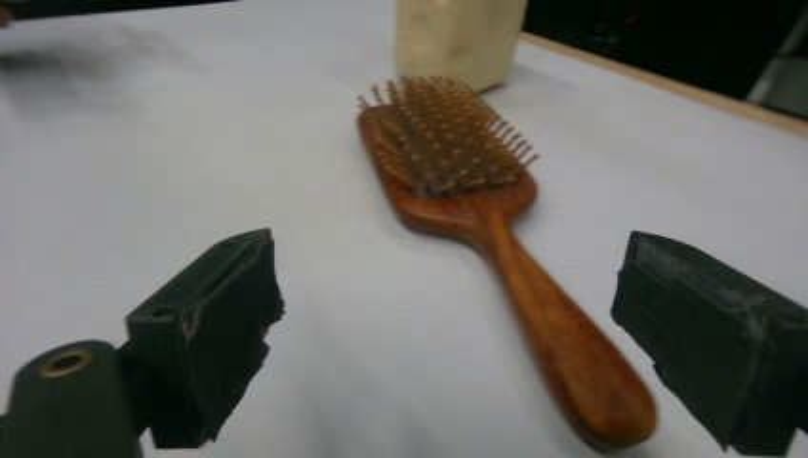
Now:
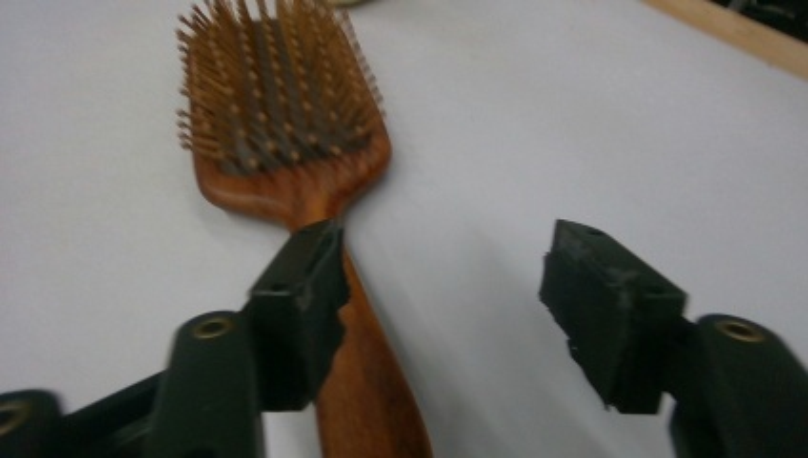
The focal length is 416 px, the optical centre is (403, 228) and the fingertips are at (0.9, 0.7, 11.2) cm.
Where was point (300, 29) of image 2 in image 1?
[453, 103]
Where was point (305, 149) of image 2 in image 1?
[478, 182]
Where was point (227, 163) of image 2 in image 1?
[419, 189]
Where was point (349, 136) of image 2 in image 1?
[508, 174]
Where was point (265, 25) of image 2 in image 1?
[428, 101]
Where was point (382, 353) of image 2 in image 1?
[585, 317]
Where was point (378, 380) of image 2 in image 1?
[591, 333]
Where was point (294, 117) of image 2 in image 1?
[464, 161]
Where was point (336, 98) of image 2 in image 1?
[493, 149]
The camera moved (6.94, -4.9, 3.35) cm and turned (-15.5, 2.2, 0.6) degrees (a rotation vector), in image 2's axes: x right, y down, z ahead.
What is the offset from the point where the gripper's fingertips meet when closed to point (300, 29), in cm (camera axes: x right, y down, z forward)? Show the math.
Same point in image 1: (453, 103)
Lens distortion: small
Without the rotation = (453, 103) rotated by (15.5, -2.2, -0.6) degrees = (440, -34)
Shift in x = 440 - 300 = 140 px
Pixels from centre = 440 - 403 = 37 px
Depth = (focal length * move right - pixels from centre * move ahead) / shift = (416 * 6.94 - 37 * 3.35) / 140 = (2887.04 - 123.95) / 140 = 2763.09 / 140 = 19.7 cm
Right of the camera = (x - centre x) * depth / focal length = (300 - 403) * 19.7 / 416 = -4.9 cm
Down from the camera = (y - centre y) * depth / focal length = (29 - 228) * 19.7 / 416 = -9.4 cm
Offset = (right, down, depth) - fingertips = (-4.9, -9.4, 19.7) - (0.9, 0.7, 11.2) = (-5.8, -10.1, 8.5) cm
Between the fingers? no
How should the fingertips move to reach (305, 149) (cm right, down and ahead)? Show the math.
Same point in image 1: (478, 182)
Lens distortion: small
Without the rotation = (478, 182) rotated by (15.5, -2.2, -0.6) degrees = (465, 61)
Shift in x = 465 - 305 = 160 px
Pixels from centre = 465 - 403 = 62 px
Depth = (focal length * move right - pixels from centre * move ahead) / shift = (416 * 6.94 - 62 * 3.35) / 160 = (2887.04 - 207.7) / 160 = 2679.34 / 160 = 16.7 cm
Right of the camera = (x - centre x) * depth / focal length = (305 - 403) * 16.7 / 416 = -3.9 cm
Down from the camera = (y - centre y) * depth / focal length = (149 - 228) * 16.7 / 416 = -3.2 cm
Offset = (right, down, depth) - fingertips = (-3.9, -3.2, 16.7) - (0.9, 0.7, 11.2) = (-4.8, -3.9, 5.5) cm
Between the fingers? no
